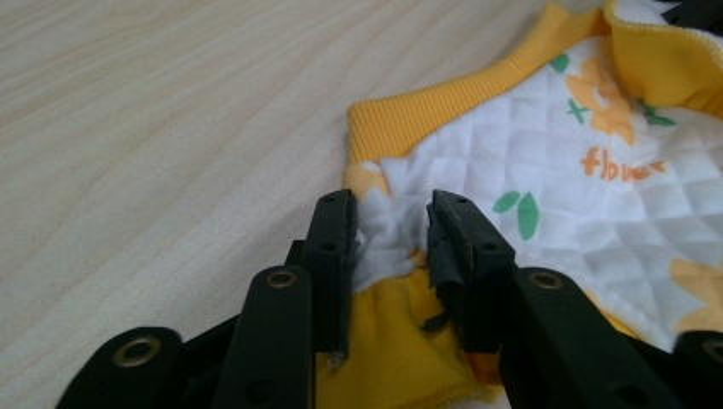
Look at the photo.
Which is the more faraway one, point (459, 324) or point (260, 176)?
Point (260, 176)
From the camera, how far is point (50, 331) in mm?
98 mm
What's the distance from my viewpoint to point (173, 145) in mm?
120 mm
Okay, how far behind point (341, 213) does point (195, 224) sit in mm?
26 mm
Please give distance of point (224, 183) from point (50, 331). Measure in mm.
60 mm
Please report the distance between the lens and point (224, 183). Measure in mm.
118 mm
